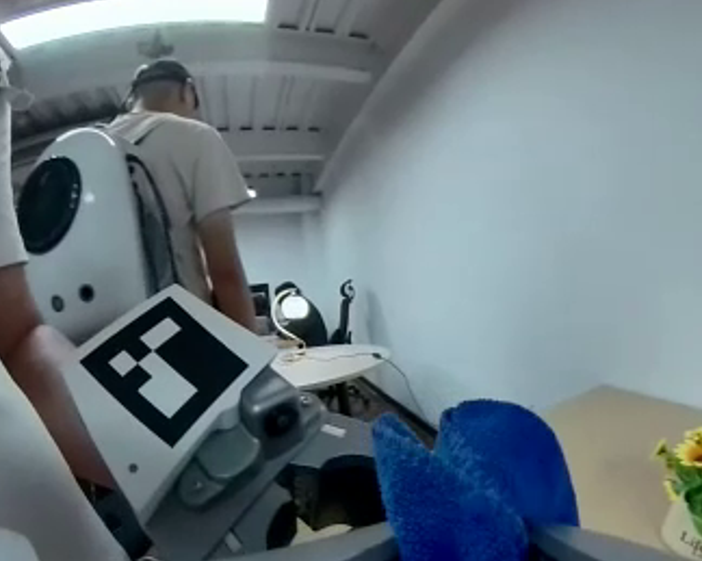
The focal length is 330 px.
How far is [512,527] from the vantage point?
0.066 metres

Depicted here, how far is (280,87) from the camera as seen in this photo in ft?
10.517

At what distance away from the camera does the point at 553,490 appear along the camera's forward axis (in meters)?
0.080

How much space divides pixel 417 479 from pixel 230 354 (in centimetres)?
10.7

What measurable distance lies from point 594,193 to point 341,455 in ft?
3.328

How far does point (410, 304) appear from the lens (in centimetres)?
207.2

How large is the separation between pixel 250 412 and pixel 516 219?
1.223 meters

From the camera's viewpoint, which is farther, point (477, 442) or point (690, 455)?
point (690, 455)

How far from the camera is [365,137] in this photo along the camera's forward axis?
9.134 feet

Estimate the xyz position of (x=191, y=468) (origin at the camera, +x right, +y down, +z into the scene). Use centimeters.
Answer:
(-7.3, 7.3, 13.0)

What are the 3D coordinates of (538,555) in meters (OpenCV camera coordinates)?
(0.045, 0.075, 0.058)

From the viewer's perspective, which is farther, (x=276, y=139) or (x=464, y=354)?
(x=276, y=139)

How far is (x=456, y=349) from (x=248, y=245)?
4.407 meters

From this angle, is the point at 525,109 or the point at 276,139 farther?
the point at 276,139

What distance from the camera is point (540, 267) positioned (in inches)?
40.08

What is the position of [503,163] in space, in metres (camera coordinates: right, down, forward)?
(0.561, -0.491, 1.214)

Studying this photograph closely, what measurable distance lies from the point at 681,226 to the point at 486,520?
0.889 meters

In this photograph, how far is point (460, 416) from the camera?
10.0 cm

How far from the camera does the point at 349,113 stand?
325.6 cm

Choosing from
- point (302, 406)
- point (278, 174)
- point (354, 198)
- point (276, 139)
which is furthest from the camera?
point (278, 174)

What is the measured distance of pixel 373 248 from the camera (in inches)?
103.82

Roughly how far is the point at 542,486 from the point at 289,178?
5.602 m

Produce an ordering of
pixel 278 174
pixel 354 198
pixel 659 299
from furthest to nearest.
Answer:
pixel 278 174 > pixel 354 198 > pixel 659 299
